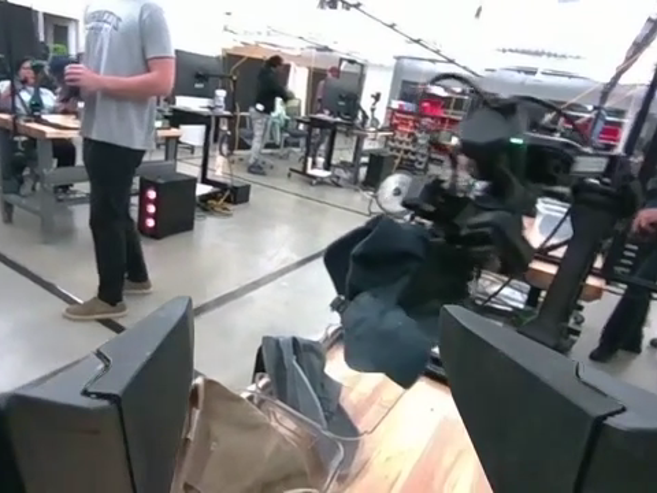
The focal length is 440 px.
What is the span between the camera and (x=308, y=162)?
6.15 meters

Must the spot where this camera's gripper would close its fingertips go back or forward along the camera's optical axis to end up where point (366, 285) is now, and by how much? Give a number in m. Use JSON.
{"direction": "forward", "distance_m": 0.421}

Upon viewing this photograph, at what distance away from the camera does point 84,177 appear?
131.23 inches

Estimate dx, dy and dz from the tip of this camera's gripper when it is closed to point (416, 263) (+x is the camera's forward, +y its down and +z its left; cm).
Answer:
(38.8, -0.1, -9.4)

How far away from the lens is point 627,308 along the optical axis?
295.8 cm

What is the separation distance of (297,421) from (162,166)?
3.77 m

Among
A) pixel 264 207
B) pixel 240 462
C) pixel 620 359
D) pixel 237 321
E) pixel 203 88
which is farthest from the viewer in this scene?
pixel 264 207

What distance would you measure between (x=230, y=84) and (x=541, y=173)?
4.78 m

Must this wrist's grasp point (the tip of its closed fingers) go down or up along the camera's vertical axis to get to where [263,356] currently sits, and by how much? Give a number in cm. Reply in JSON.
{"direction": "down", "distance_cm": 14.2}

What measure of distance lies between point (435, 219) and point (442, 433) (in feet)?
1.37

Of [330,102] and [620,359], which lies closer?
[620,359]

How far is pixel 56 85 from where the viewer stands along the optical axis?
10.706 ft

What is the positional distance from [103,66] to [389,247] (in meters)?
1.91

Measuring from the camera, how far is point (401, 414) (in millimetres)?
763

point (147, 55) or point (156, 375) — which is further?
point (147, 55)

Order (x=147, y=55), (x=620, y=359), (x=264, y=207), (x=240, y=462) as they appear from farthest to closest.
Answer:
(x=264, y=207) → (x=620, y=359) → (x=147, y=55) → (x=240, y=462)

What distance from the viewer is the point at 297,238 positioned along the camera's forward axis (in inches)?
168.14

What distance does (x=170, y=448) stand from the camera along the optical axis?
0.284ft

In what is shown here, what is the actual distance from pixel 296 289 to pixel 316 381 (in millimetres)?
2599

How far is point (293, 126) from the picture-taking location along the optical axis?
232.11 inches

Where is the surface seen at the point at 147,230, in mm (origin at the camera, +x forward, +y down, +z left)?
(3620, -131, 1521)

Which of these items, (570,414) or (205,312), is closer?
(570,414)

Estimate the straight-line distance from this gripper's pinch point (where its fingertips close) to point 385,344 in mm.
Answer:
393

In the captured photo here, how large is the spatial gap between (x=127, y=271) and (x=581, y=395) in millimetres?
2839

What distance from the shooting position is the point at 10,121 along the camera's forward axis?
300.8cm

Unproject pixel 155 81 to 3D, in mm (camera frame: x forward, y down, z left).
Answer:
(1964, -749, 787)

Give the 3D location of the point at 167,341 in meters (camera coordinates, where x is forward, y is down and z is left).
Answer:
(0.080, 0.018, 0.030)
